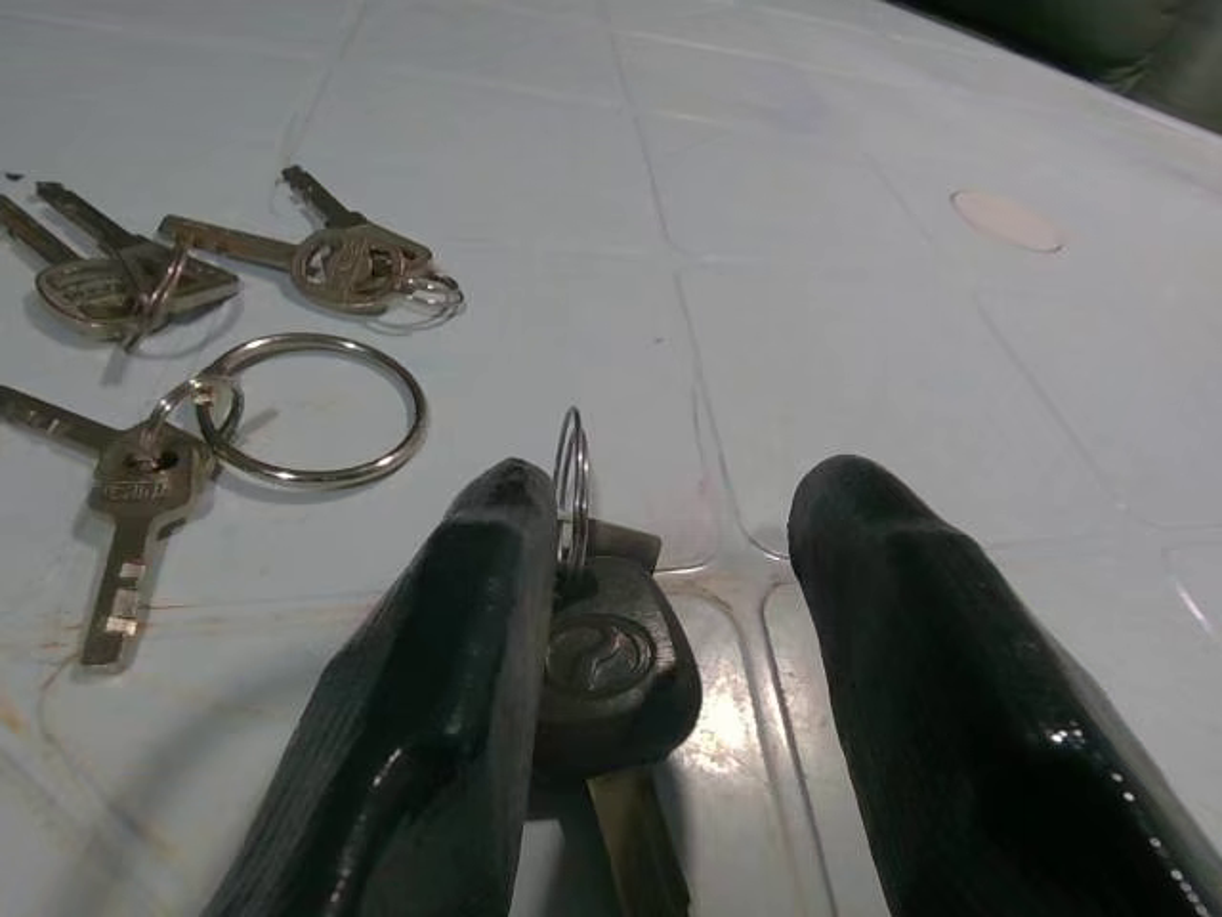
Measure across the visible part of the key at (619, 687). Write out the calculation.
Physical span ≈ 4.4 cm
Edge pixels: (609, 861), (627, 558)
Span in pixels = √((627 - 609)² + (861 - 558)²) = 304 px
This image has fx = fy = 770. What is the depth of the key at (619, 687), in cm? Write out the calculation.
Distance = focal length · physical span / span in pixels = 770 · 4.4 / 304 = 11.1 cm
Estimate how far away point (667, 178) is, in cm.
26.4
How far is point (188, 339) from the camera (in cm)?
15.4
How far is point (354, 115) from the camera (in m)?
0.243
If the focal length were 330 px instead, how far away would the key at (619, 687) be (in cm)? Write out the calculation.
Distance = focal length · physical span / span in pixels = 330 · 4.4 / 304 = 4.8 cm
